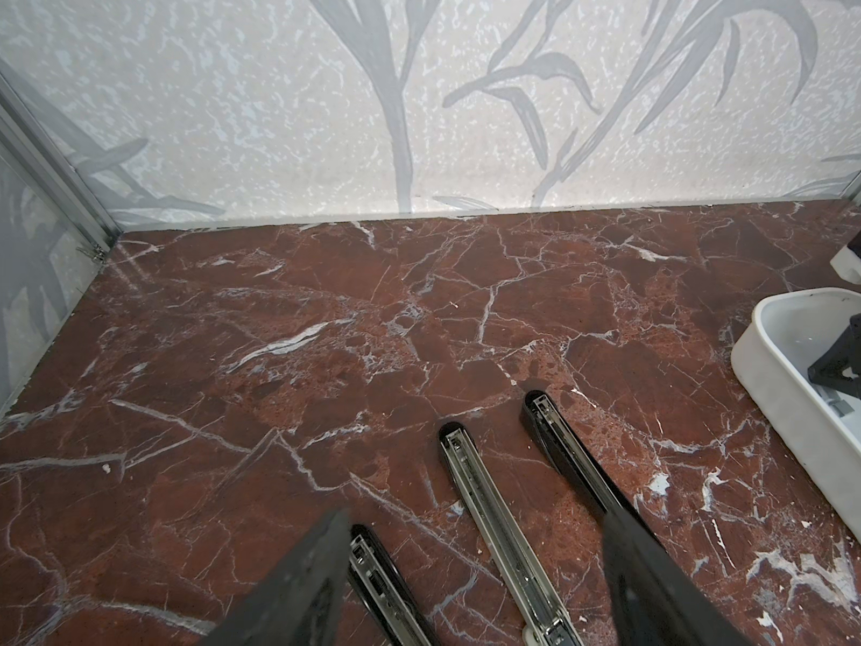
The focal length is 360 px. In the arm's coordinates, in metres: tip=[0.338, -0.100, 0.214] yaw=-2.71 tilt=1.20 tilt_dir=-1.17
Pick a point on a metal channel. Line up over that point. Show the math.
Metal channel: at (538, 602)
Going straight down, the gripper lands at: (447, 616)
Gap right in the image ≈ 0.057 m
Gap up in the image ≈ 0.005 m
Image right, in the arm's axes = (cos(yaw), sin(yaw)) = (cos(-2.71), sin(-2.71)) = (-0.908, -0.418)
Image up, in the arm's axes = (-sin(yaw), cos(yaw)) = (0.418, -0.908)
Move = gap right * image right + gap up * image up = 0.057 * (-0.908, -0.418) + 0.005 * (0.418, -0.908) = (-0.050, -0.028) m
Target = tip + move = (0.338, -0.100) + (-0.050, -0.028) = (0.288, -0.128) m
Length of the move = sqrt((-0.050)^2 + (-0.028)^2) = 0.057 m
Lined up already (within 0.02 m)? 0.057 >= 0.02, so no
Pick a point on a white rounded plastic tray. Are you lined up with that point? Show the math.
White rounded plastic tray: at (833, 461)
Going straight down, the gripper lands at: (447, 616)
Gap right in the image ≈ 0.308 m
Gap up in the image ≈ 0.090 m
Image right, in the arm's axes = (cos(yaw), sin(yaw)) = (cos(-2.71), sin(-2.71)) = (-0.908, -0.418)
Image up, in the arm's axes = (-sin(yaw), cos(yaw)) = (0.418, -0.908)
Move = gap right * image right + gap up * image up = 0.308 * (-0.908, -0.418) + 0.090 * (0.418, -0.908) = (-0.242, -0.210) m
Target = tip + move = (0.338, -0.100) + (-0.242, -0.210) = (0.096, -0.310) m
Length of the move = sqrt((-0.242)^2 + (-0.210)^2) = 0.320 m
Lined up (within 0.02 m)? 0.320 >= 0.02, so no
